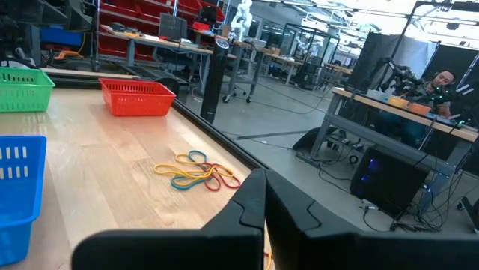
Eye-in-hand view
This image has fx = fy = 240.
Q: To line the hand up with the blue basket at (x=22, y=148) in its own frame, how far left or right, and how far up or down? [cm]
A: left by 26.5, then down by 5.7
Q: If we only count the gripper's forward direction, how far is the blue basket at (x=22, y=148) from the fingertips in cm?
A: 16.0
